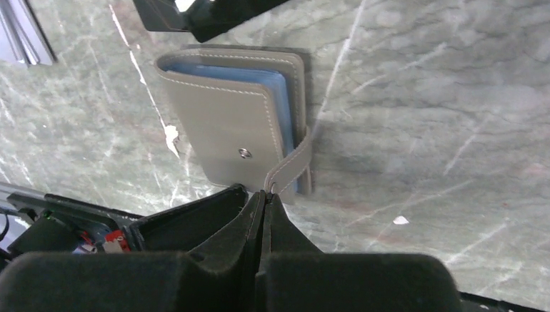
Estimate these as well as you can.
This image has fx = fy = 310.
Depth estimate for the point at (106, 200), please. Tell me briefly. Somewhere near 35.7 centimeters.
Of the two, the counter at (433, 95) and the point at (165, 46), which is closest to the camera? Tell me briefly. the counter at (433, 95)
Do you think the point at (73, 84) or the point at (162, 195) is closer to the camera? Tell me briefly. Should be the point at (73, 84).
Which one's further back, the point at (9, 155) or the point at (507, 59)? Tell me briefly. Farther: the point at (9, 155)
